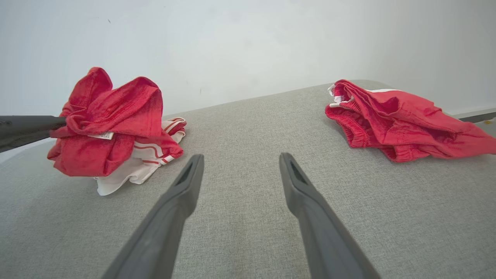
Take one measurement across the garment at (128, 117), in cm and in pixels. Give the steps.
Actual span ~ 14.1 cm
Opposite edges: (94, 178), (151, 80)
Span in the image = sqrt((151 - 94)**2 + (178 - 80)**2) = 113 px
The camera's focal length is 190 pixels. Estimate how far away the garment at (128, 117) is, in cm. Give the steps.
Distance from the camera = focal length * actual span / span in the image = 190 * 14.1 / 113 = 23.7 cm
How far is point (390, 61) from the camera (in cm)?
58.1
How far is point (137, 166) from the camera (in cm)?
27.1
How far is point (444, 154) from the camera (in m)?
0.204
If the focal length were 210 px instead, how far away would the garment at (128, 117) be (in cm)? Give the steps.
Distance from the camera = focal length * actual span / span in the image = 210 * 14.1 / 113 = 26.2 cm
